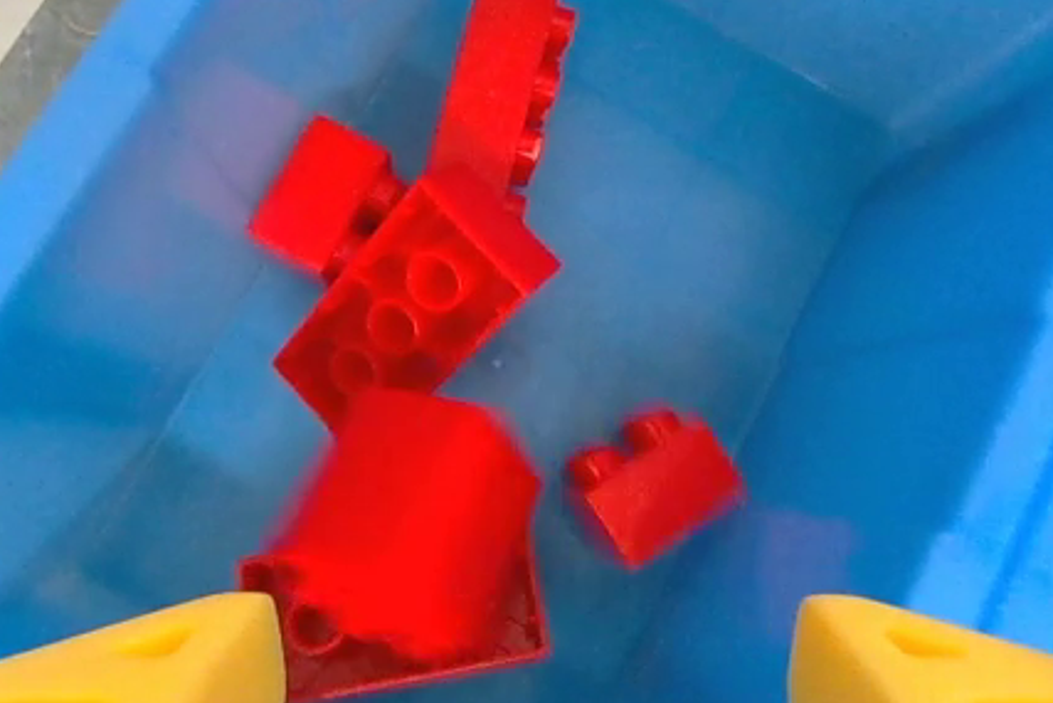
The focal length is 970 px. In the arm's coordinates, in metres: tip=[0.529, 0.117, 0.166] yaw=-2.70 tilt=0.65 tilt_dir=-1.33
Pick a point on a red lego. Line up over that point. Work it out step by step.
Red lego: pixel (647, 494)
Spot straight below the gripper: (470, 556)
Gap right in the image ~ 0.041 m
Gap up in the image ~ 0.010 m
Image right, in the arm's axes = (cos(yaw), sin(yaw)) = (cos(-2.70), sin(-2.70)) = (-0.904, -0.427)
Image up, in the arm's axes = (-sin(yaw), cos(yaw)) = (0.427, -0.904)
Move = gap right * image right + gap up * image up = 0.041 * (-0.904, -0.427) + 0.010 * (0.427, -0.904) = (-0.033, -0.027) m
New position = tip + move = (0.529, 0.117) + (-0.033, -0.027) = (0.496, 0.090) m
Length of the move = sqrt((-0.033)**2 + (-0.027)**2) = 0.043 m
Lined up to begin with (within 0.02 m)? 0.043 >= 0.02, so no
